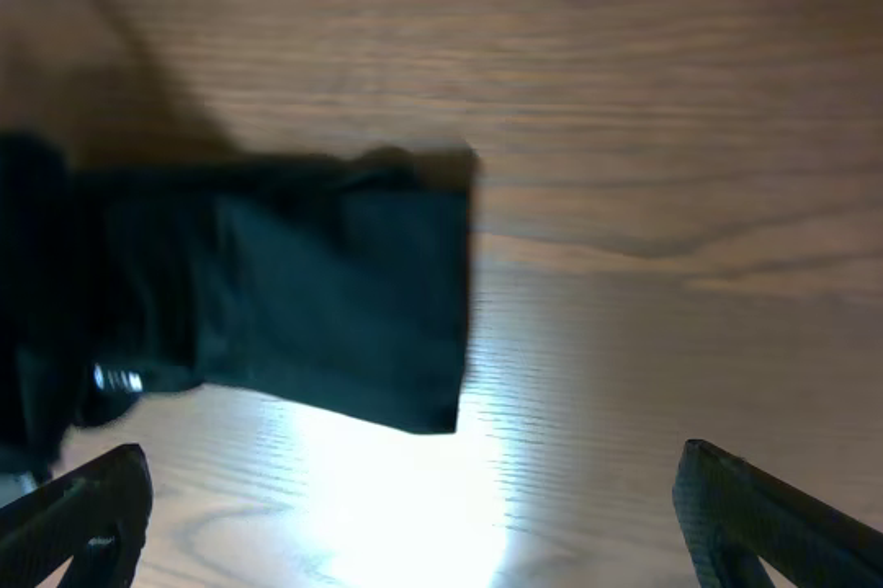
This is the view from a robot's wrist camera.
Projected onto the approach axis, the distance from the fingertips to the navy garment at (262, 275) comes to 20.4 cm.
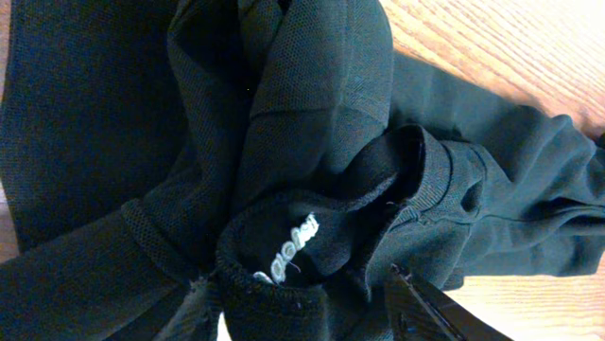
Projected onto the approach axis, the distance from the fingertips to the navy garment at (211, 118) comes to 4.5 cm.
